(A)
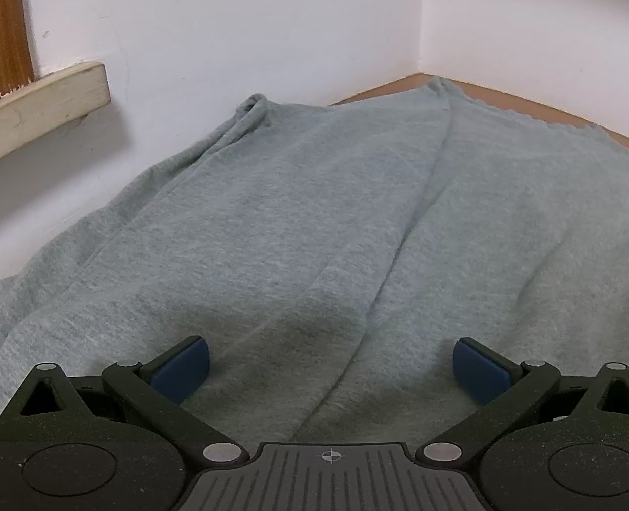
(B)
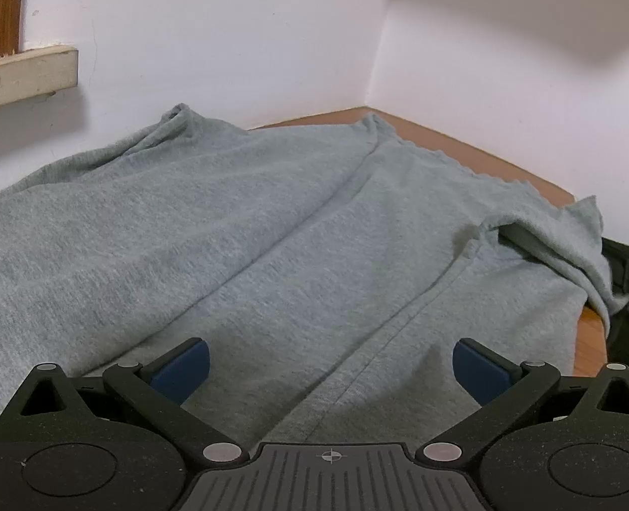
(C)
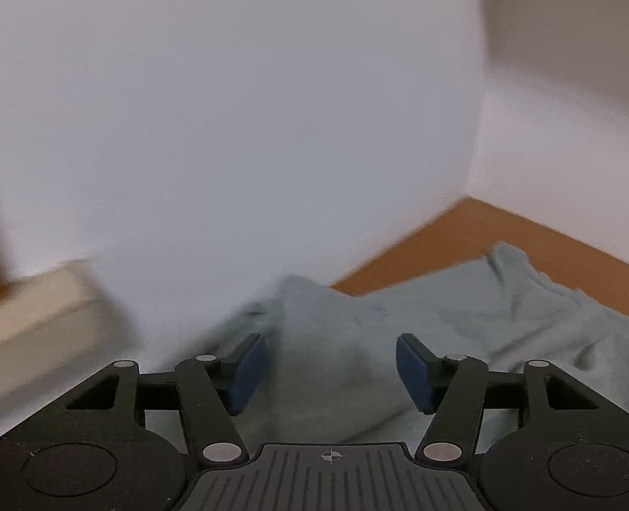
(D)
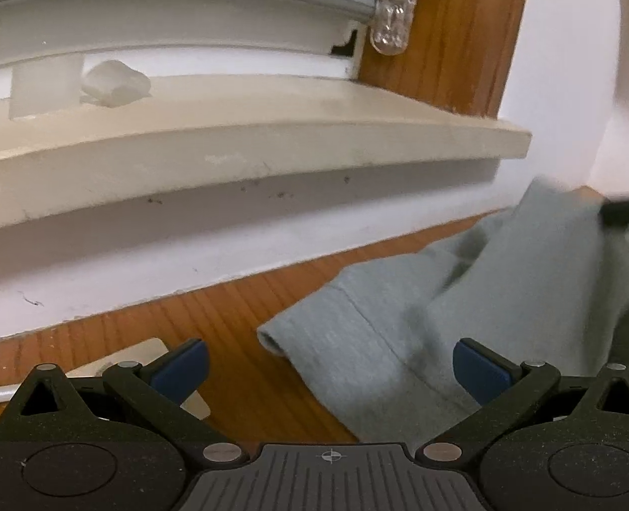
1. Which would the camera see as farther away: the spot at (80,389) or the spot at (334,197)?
The spot at (334,197)
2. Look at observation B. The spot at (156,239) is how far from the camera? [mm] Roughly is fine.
Approximately 187 mm
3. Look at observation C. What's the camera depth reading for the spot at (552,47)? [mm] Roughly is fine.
Approximately 362 mm
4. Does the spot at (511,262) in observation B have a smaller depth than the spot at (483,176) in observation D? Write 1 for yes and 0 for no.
1
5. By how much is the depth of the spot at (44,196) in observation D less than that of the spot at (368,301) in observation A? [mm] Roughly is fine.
58 mm
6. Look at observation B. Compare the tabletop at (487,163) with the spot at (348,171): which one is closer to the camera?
The spot at (348,171)
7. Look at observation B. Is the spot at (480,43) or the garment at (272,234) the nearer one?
The garment at (272,234)
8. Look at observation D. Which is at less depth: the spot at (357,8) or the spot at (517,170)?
The spot at (357,8)
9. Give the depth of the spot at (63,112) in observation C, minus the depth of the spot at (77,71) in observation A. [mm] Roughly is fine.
-21 mm
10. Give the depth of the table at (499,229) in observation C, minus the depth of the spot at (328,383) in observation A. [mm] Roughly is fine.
317 mm
